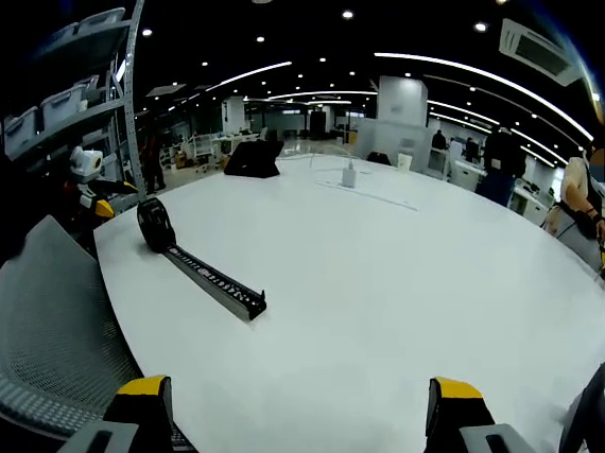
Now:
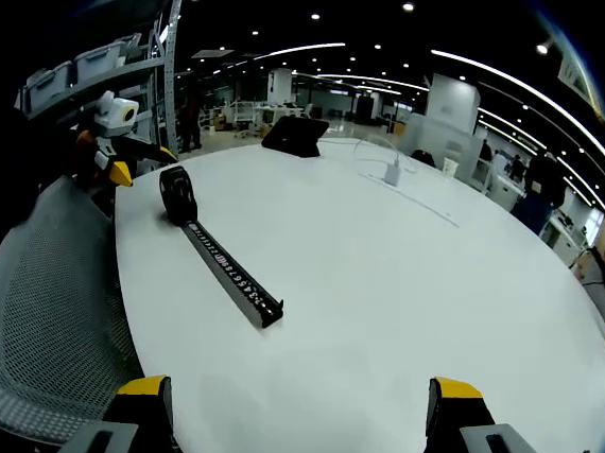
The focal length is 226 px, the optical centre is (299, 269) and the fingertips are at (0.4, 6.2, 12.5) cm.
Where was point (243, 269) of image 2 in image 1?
[225, 276]
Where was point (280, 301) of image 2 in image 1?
[262, 293]
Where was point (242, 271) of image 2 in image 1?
[224, 277]
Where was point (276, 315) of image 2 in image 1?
[261, 306]
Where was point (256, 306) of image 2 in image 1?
[241, 301]
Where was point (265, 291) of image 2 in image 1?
[247, 288]
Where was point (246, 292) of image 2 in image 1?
[231, 292]
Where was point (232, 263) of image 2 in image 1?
[215, 273]
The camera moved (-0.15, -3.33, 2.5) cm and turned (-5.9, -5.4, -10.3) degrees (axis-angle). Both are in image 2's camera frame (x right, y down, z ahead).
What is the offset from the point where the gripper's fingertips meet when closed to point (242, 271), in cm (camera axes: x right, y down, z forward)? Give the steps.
Match in image 1: (224, 277)
Lens distortion: small
With the camera's turn undone = (224, 277) rotated by (5.9, 5.4, 10.3) degrees = (248, 243)
Shift in y = 243 - 271 = -28 px
Pixels from centre = 243 - 269 = -26 px
Depth = (focal length * move down - pixels from centre * move ahead) / shift = (226 * (-3.33) - (-26) * 2.5) / (-28) = (-752.58 - (-65)) / (-28) = -687.58 / (-28) = 24.6 cm
Right of the camera ≈ -6.4 cm
Down from the camera ≈ 0.2 cm
From the fingertips = (right, down, depth) - fingertips = (-6.4, 0.2, 24.6) - (0.4, 6.2, 12.5) = (-6.8, -6.0, 12.1) cm
Between the fingers? no
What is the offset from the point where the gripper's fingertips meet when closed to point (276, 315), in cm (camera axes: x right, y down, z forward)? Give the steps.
Match in image 1: (261, 306)
Lens distortion: small
With the camera's turn undone = (261, 306) rotated by (5.9, 5.4, 10.3) degrees = (279, 277)
Shift in y = 277 - 315 = -38 px
Pixels from centre = 277 - 269 = 8 px
Depth = (focal length * move down - pixels from centre * move ahead) / shift = (226 * (-3.33) - 8 * 2.5) / (-38) = (-752.58 - 20) / (-38) = -772.58 / (-38) = 20.3 cm
Right of the camera = (x - centre x) * depth / focal length = (276 - 299) * 20.3 / 226 = -2.1 cm
Down from the camera = (y - centre y) * depth / focal length = (315 - 269) * 20.3 / 226 = 4.1 cm
From the fingertips = (right, down, depth) - fingertips = (-2.1, 4.1, 20.3) - (0.4, 6.2, 12.5) = (-2.5, -2.1, 7.8) cm
Between the fingers? no
